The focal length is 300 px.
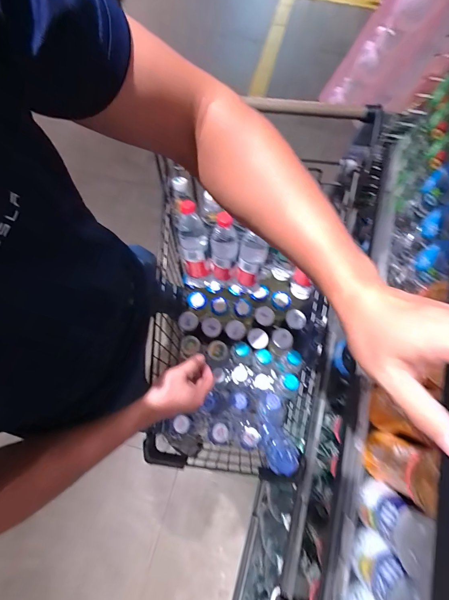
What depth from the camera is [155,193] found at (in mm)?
1551

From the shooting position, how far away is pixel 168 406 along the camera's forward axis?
44.9 cm

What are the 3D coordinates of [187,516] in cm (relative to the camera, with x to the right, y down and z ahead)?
(-13.3, 79.6, 113.3)

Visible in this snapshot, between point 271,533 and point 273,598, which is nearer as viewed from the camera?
point 273,598

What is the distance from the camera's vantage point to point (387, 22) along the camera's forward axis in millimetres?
482

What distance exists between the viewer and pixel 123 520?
114.8 cm

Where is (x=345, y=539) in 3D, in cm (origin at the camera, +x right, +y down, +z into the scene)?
(18.1, 35.3, 44.3)

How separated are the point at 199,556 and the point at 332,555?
81.9cm

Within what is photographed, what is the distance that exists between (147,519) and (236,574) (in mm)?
363

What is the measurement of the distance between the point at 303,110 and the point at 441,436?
2.059 ft

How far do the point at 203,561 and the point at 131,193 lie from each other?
1612mm

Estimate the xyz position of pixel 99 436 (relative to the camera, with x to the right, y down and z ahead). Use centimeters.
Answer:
(-16.5, 18.1, 41.0)

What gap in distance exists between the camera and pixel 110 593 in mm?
1109

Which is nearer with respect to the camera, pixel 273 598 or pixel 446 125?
pixel 446 125

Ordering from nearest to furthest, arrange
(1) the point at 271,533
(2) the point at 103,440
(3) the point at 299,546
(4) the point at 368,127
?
(2) the point at 103,440, (4) the point at 368,127, (3) the point at 299,546, (1) the point at 271,533

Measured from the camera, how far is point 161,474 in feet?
3.866

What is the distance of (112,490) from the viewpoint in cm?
117.2

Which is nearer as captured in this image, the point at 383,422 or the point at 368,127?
the point at 383,422

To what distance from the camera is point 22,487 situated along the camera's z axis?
0.361m

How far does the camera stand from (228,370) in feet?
2.354

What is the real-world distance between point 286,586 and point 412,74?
1065mm

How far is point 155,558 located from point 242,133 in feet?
4.538

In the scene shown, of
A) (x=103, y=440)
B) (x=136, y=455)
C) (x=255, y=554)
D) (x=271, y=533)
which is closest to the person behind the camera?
(x=103, y=440)
